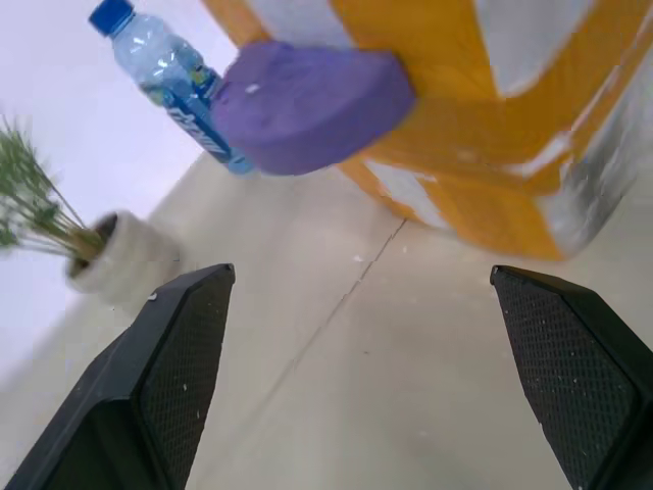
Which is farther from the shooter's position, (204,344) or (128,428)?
(204,344)

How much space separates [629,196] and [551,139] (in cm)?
11.1

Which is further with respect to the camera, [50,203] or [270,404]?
[50,203]

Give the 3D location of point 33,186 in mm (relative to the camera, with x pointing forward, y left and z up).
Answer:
(374, 277, 57)

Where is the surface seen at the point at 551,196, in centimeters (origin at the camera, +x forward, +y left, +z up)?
(16.4, -9.2, 2.0)

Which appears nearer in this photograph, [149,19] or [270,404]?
[270,404]

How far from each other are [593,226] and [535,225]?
1.42 inches

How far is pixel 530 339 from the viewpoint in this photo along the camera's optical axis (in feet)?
0.284

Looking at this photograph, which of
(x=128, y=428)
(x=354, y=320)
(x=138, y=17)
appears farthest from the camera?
(x=138, y=17)

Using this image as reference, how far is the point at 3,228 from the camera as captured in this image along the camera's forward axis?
1.167 ft

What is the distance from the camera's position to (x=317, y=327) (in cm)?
29.2

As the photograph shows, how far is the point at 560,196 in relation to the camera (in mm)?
166

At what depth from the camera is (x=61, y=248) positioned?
0.405 metres

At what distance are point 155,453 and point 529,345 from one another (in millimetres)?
75

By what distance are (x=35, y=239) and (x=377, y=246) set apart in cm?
33.1

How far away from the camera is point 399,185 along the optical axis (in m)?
0.238

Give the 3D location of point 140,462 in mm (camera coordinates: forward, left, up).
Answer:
(61, 29, -33)

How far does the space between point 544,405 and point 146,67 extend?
42.0 centimetres

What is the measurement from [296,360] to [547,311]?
229 millimetres

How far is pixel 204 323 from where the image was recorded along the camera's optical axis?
8.2 centimetres

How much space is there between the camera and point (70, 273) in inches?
16.83

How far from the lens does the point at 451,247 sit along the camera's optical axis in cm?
26.2

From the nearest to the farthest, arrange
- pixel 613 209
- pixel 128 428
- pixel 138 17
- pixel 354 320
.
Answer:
pixel 128 428, pixel 613 209, pixel 354 320, pixel 138 17
